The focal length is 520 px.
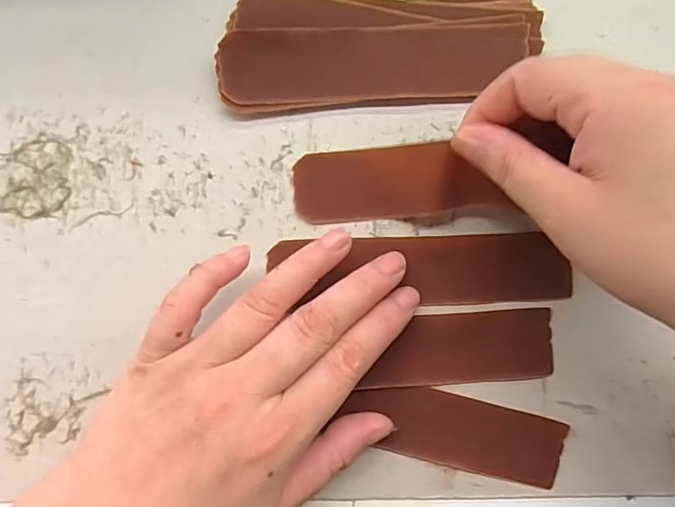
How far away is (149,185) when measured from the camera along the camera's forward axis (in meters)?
0.23

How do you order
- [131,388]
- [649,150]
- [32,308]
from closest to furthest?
[649,150]
[131,388]
[32,308]

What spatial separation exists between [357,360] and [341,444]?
38 millimetres

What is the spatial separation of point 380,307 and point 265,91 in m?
0.11

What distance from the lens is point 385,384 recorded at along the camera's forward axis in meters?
0.24

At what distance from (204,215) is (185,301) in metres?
0.05

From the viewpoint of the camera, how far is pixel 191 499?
188 mm

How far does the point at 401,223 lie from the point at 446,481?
12.0cm

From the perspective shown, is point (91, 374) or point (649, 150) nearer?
point (649, 150)

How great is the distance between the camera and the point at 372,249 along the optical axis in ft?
0.77

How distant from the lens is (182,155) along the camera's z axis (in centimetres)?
23.6

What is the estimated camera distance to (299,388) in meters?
0.20

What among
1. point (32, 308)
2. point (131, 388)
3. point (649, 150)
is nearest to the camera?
point (649, 150)

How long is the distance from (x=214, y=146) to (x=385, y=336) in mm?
115

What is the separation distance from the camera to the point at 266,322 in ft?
0.67

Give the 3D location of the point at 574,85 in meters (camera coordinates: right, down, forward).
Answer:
(0.080, -0.057, 0.177)

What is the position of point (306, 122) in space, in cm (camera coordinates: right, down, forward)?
(-1.4, -6.0, 23.9)

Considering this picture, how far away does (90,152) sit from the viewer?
0.23 m

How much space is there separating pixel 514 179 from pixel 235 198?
0.395 feet

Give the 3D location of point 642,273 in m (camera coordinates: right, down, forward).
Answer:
(0.097, 0.006, 0.166)

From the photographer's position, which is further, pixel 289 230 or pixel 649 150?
pixel 289 230

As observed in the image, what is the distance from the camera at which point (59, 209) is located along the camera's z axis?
233 millimetres

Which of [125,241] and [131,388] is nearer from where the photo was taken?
[131,388]
